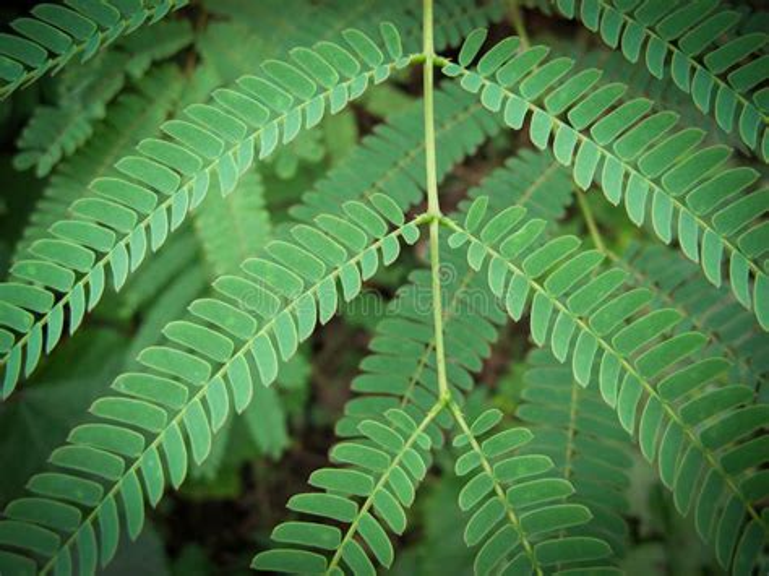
The fern-like leaf @ (463, 310) is roughly 29 mm across.
The distance from the camera to the pale green stem @ (591, 223) comes out to 299 mm.
Looking through the camera, the fern-like leaf @ (463, 310) is about 271 mm away.
